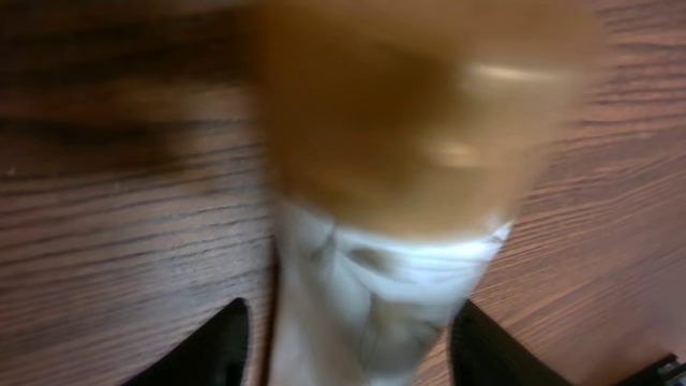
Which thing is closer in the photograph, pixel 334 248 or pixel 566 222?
pixel 334 248

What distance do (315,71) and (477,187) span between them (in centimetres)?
8.9

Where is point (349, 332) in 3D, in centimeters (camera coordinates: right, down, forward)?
(0.2, 5.7, 14.3)

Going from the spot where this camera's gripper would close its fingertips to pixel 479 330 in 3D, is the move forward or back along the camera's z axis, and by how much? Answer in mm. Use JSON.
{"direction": "back", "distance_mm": 22}

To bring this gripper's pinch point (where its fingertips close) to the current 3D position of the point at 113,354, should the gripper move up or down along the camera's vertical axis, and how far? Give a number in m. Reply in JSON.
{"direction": "down", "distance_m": 0.026}

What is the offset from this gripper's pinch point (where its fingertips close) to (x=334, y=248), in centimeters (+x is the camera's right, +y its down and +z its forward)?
(-0.3, -1.3, 3.8)

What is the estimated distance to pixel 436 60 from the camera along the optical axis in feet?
0.384

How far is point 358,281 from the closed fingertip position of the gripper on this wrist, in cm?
4.3

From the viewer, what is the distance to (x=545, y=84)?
143mm

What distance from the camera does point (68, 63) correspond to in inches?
3.36

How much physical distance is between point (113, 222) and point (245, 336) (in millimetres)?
55

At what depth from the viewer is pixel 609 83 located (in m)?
0.160

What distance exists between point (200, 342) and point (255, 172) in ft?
0.197

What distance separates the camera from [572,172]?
0.180m

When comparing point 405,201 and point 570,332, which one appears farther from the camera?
point 570,332

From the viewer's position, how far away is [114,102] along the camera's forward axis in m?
0.092

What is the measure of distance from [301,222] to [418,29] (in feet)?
0.250

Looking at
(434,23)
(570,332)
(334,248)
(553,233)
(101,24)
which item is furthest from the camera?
(570,332)

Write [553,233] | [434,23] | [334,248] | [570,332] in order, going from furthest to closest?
[570,332] > [553,233] > [334,248] > [434,23]

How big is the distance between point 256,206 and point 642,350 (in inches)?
17.38

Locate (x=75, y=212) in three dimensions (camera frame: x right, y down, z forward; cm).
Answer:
(-7.9, 0.6, 10.1)

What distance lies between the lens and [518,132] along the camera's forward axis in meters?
0.149

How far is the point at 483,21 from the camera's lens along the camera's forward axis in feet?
0.396

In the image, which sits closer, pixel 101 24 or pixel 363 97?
pixel 101 24

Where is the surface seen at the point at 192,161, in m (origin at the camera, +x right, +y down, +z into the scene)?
(-0.047, -0.010, 0.107)

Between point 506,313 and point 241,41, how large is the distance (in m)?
0.216

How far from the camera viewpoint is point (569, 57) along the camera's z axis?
14.3cm
